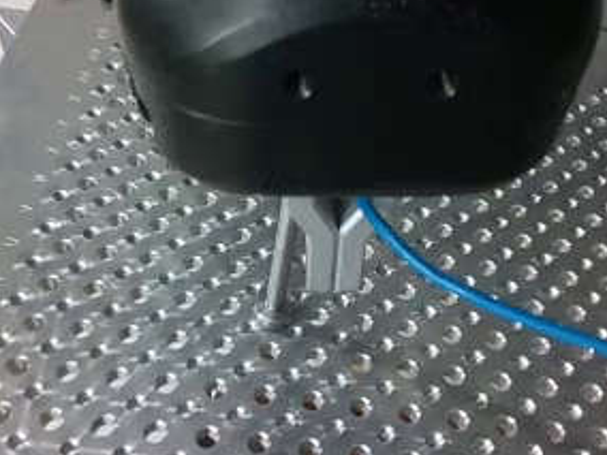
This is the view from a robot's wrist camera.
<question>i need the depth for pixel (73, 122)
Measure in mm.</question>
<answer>About 347 mm</answer>
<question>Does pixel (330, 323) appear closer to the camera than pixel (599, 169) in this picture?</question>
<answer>Yep</answer>
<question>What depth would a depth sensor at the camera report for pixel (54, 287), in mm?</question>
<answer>About 288 mm</answer>
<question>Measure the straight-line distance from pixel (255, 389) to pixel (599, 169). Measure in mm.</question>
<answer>About 236 mm</answer>
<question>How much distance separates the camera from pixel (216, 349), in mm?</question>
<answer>About 281 mm</answer>
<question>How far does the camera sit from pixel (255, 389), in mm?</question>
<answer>About 267 mm</answer>
